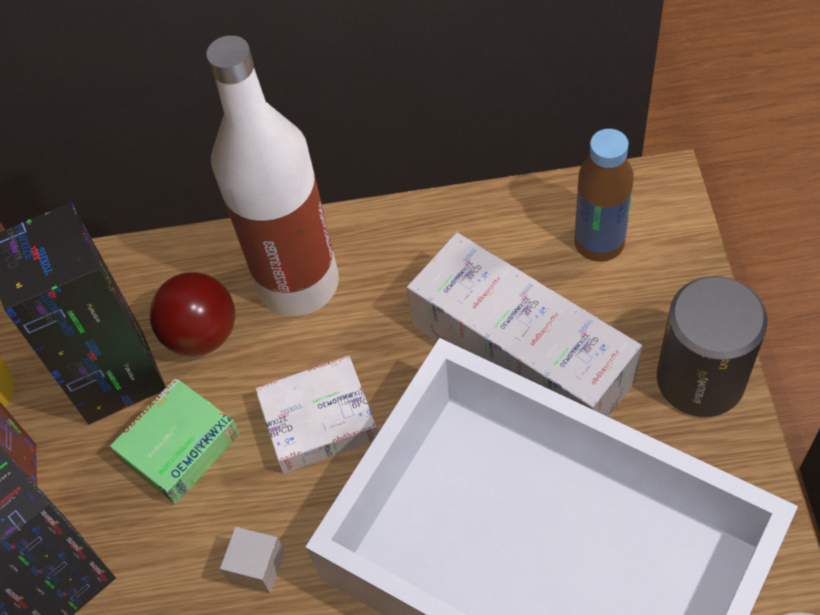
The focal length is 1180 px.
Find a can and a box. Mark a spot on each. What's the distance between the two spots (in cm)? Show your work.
Can: at (710, 345), depth: about 89.1 cm
Box: at (175, 440), depth: about 97.8 cm
Offset in the image plane: about 42.8 cm
Depth offset = 97.8 - 89.1 = 8.7 cm
Distance = sqrt(offset in the image plane^2 + depth offset^2) = sqrt(42.8^2 + 8.7^2) = 43.7 cm
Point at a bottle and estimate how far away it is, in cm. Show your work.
Position in the image: (604, 197)
Opposite edges: (577, 193), (630, 197)
Apparent size = sqrt((630 - 577)^2 + (197 - 193)^2) = 53 px
Actual size: about 4.4 cm
Depth = focal length * actual size / apparent size = 1180 * 4.4 / 53 = 98.0 cm
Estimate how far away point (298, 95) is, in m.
1.25
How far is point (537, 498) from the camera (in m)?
0.95
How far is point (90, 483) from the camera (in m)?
0.99
